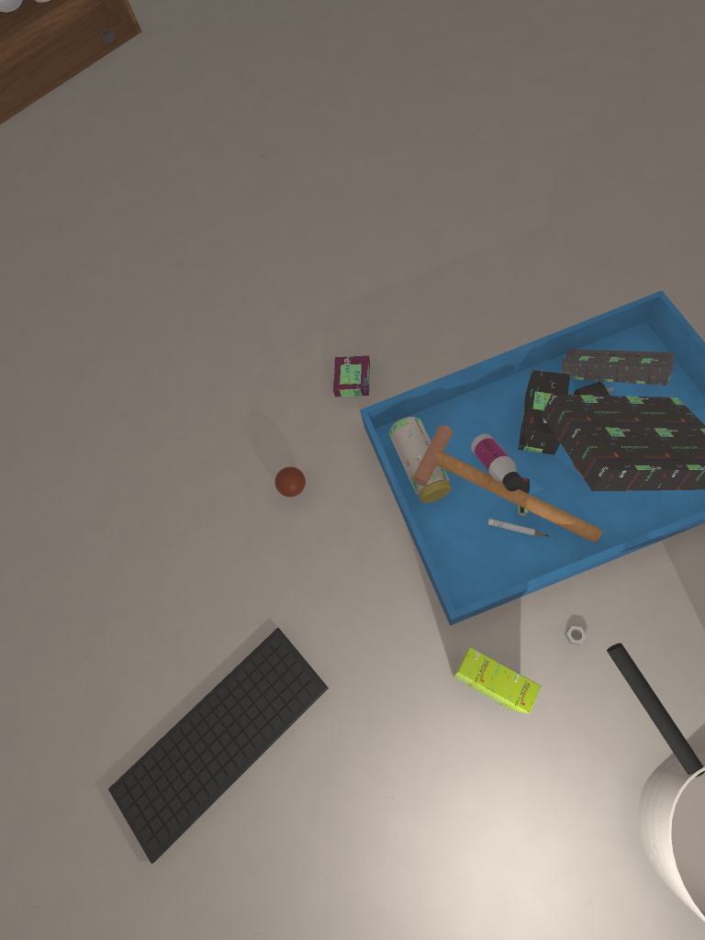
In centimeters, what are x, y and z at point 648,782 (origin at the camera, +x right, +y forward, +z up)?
(41.7, 75.0, -44.1)

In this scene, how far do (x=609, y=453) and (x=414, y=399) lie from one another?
1.150 feet

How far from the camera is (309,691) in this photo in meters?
0.853

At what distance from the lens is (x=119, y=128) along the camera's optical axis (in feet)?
5.022

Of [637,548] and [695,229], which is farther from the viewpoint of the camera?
[695,229]

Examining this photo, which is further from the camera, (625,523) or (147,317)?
(147,317)

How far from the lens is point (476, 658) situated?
68.6 cm

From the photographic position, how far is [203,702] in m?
0.872

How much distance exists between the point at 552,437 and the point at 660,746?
1.602 feet

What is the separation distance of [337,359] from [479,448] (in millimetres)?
353

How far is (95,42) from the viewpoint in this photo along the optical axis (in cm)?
170.2

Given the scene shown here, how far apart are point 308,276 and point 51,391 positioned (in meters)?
0.631

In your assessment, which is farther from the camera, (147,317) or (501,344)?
(147,317)

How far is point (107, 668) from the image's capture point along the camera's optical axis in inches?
36.61

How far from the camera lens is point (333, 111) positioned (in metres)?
1.426

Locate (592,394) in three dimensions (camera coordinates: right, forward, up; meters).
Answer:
(0.432, 0.958, 0.136)

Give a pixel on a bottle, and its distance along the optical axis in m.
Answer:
[497,462], 0.874 m

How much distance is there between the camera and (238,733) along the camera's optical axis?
845 millimetres
